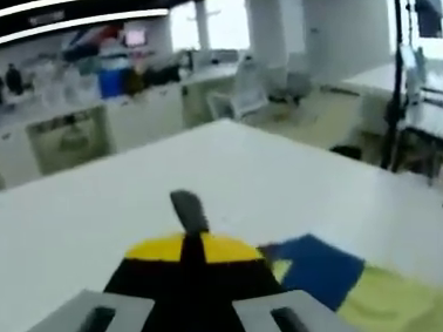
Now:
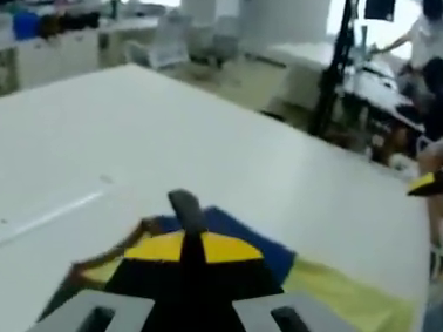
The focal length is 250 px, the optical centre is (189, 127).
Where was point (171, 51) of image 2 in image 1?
[251, 96]
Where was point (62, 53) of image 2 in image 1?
[149, 108]
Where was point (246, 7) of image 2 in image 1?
[313, 40]
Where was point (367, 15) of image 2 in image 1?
[421, 34]
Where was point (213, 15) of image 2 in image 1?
[284, 54]
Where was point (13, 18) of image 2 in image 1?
[98, 78]
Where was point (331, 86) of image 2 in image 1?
[395, 119]
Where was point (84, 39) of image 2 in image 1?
[168, 93]
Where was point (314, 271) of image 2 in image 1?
[379, 274]
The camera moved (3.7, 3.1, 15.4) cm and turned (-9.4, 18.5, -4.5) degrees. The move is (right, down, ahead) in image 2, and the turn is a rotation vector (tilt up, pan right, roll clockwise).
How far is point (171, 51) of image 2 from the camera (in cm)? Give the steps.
Same point in image 1: (251, 96)
Lens distortion: small
Without the rotation = (251, 96) rotated by (9.4, -18.5, 4.5) degrees = (173, 56)
Disparity in y = 56 − 51 = 5 px, too small to triangulate
Depth by eye ≈ 222.8 cm
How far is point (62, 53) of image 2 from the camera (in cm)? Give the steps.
Same point in image 1: (149, 108)
Lens distortion: too large to triangulate
Depth by eye ≈ 190.7 cm
